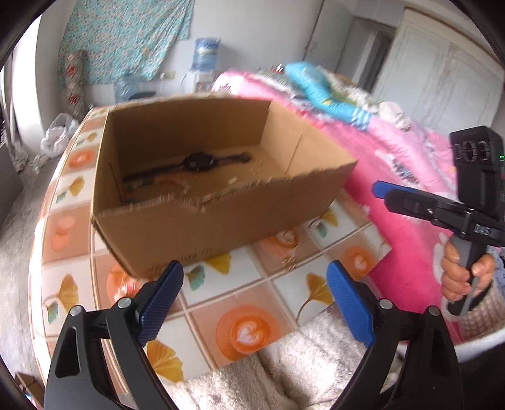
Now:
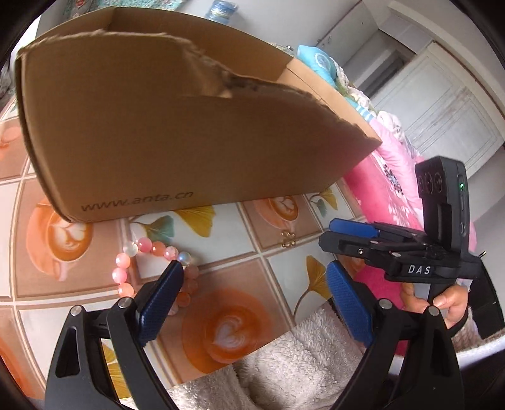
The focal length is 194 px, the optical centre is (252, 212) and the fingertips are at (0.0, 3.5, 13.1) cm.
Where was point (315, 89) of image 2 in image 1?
[294, 132]
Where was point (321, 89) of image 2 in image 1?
[300, 129]
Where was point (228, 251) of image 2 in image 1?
[242, 281]
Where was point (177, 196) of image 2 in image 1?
[202, 252]
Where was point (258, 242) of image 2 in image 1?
[265, 270]
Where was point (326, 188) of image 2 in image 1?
[325, 210]
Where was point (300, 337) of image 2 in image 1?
[309, 336]
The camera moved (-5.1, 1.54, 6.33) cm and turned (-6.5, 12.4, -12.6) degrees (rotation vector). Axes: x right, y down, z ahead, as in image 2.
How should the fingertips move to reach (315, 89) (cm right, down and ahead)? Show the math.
In image 1: (294, 132)
Lens distortion: too large to triangulate
Estimated depth ≈ 23.5 cm
Right of the camera ≈ 9.2 cm
Down from the camera ≈ -18.2 cm
From the fingertips = (right, down, depth) - fingertips = (9.2, -18.2, 23.5) - (0.0, 3.5, 13.1) = (9.2, -21.7, 10.4) cm
If I closed now, would that point be between the fingertips? no
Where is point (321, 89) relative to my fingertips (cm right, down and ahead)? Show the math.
In image 1: (300, 129)
Lens distortion: too large to triangulate
Estimated depth ≈ 22.7 cm
Right of the camera ≈ 10.0 cm
Down from the camera ≈ -17.8 cm
From the fingertips = (right, down, depth) - fingertips = (10.0, -17.8, 22.7) - (0.0, 3.5, 13.1) = (10.0, -21.3, 9.6) cm
If I closed now, would that point be between the fingertips? no
